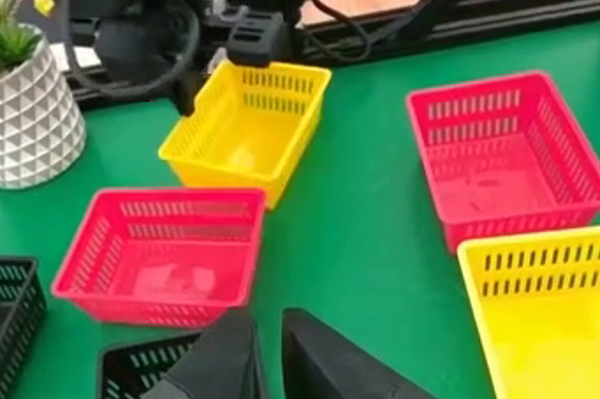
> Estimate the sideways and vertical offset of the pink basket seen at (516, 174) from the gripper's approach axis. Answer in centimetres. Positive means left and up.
(-24.0, -5.5)
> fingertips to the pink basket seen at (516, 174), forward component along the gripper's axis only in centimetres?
37.3
